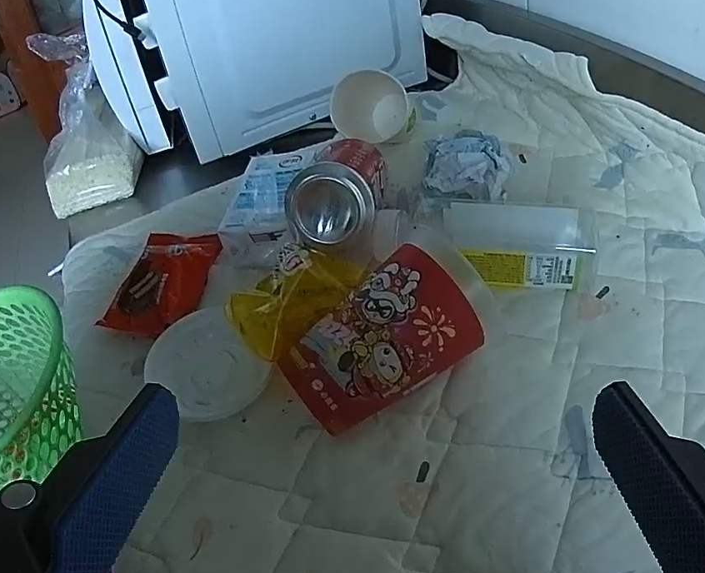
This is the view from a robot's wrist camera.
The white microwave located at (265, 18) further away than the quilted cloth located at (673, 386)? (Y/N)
Y.
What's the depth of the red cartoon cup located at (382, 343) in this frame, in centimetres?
~27.2 cm.
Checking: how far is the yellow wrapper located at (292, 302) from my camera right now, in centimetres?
~29.7 cm.
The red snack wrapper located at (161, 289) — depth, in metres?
~0.372 m.
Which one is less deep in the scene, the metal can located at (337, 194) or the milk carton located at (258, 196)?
The metal can.
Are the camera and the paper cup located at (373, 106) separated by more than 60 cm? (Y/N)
N.
